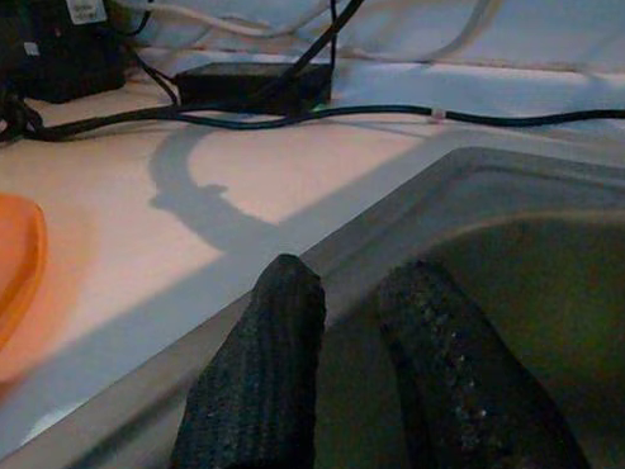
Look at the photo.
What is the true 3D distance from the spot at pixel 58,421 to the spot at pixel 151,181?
about 19.1 centimeters
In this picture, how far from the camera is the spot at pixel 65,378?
about 16.4 centimeters
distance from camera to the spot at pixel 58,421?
about 14.5 centimeters
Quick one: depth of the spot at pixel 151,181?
about 31.4 centimeters
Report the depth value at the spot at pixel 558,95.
about 32.7 centimeters
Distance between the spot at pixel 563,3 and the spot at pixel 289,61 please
about 22.0 centimeters
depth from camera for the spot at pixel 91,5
about 51.3 centimeters
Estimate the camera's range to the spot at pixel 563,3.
about 30.8 centimeters
